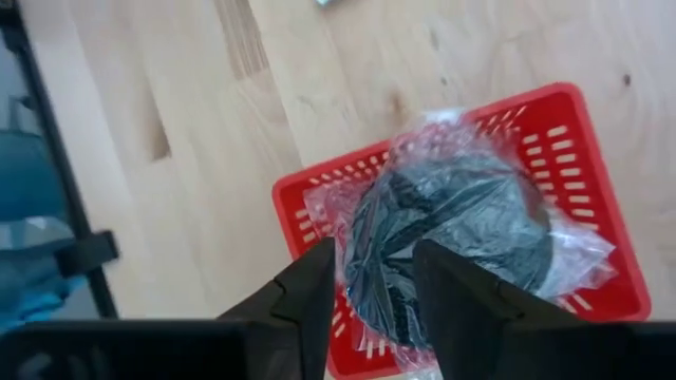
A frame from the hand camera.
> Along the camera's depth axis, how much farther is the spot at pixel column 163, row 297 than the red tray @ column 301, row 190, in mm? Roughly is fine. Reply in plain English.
Close to 83 mm.
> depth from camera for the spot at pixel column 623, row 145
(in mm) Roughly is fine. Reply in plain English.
198 mm from the camera.
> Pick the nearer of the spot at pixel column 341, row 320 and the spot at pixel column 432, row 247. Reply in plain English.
Looks like the spot at pixel column 432, row 247.
